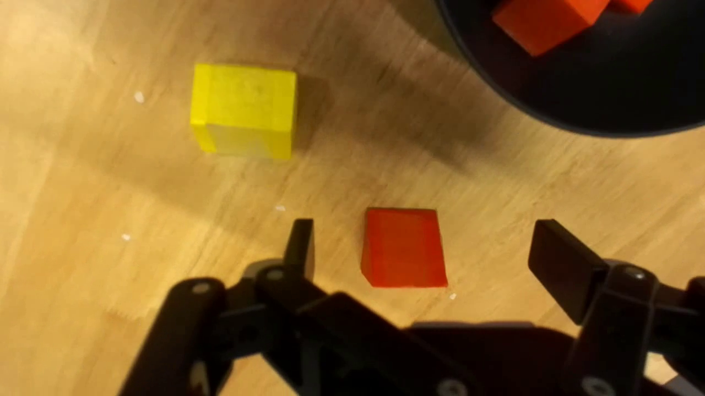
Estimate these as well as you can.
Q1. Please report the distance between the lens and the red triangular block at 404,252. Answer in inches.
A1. 8.4 inches.

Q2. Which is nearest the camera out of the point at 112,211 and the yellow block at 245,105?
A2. The yellow block at 245,105.

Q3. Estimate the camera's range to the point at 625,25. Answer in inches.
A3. 7.2 inches.

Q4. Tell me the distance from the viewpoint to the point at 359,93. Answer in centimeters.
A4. 19.7 centimeters.

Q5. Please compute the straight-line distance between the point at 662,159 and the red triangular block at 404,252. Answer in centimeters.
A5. 15.4 centimeters.

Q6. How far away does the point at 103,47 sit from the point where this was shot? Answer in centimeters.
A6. 17.9 centimeters.

